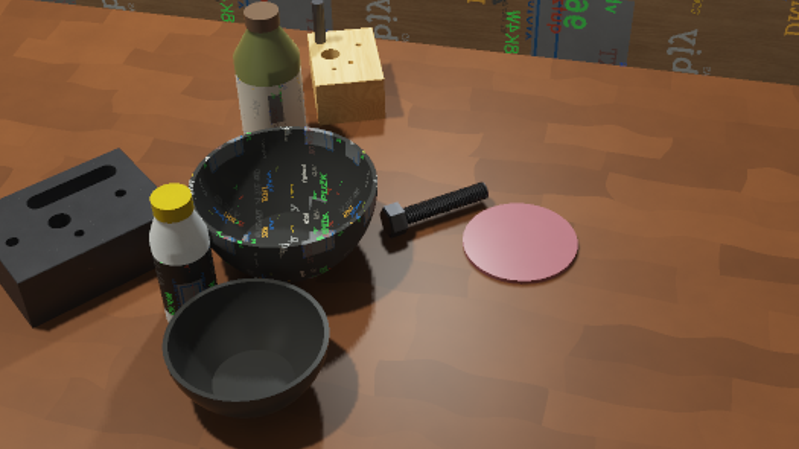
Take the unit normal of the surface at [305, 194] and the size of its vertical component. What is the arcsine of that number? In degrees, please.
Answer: 38
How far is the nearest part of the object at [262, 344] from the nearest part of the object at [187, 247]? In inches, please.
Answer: 0.4
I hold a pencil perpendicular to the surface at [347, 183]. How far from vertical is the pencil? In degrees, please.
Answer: 65
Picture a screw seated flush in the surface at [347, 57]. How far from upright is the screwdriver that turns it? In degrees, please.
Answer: 1
